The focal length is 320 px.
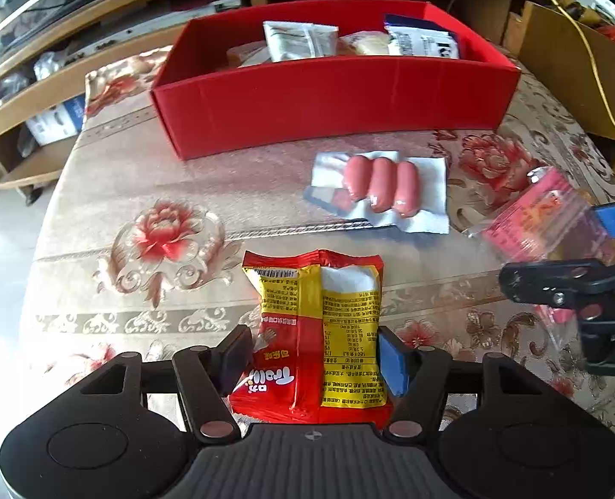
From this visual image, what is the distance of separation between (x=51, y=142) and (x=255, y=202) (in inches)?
26.94

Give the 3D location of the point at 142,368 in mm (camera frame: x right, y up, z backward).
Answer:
(-50, -36, -83)

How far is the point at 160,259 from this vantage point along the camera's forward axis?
0.18m

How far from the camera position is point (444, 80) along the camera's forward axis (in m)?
0.20

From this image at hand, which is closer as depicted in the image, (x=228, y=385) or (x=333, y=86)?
(x=228, y=385)

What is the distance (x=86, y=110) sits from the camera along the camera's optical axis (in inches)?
13.44

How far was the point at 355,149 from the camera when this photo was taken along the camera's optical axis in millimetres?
229

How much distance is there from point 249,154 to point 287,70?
0.235ft

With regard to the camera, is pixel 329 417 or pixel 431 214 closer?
pixel 329 417

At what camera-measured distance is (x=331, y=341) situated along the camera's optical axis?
13.5 cm

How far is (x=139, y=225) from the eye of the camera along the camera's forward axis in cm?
20.0

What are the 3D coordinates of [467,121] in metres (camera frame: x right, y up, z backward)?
(0.134, 0.110, -0.231)

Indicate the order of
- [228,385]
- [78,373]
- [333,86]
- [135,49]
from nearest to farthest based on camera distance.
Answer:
[228,385]
[78,373]
[333,86]
[135,49]

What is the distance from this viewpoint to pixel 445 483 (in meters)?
0.04

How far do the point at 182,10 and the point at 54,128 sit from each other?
42.4cm

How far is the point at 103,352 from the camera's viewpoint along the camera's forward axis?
0.15 meters

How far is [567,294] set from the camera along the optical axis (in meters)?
0.09

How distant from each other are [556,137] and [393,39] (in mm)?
196

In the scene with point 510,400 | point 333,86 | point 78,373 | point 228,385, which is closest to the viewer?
point 510,400

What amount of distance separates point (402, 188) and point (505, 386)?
0.463 feet

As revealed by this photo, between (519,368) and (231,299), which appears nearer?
(519,368)

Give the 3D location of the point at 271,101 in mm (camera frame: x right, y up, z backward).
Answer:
(-24, 101, -200)

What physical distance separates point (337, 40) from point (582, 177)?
0.886ft
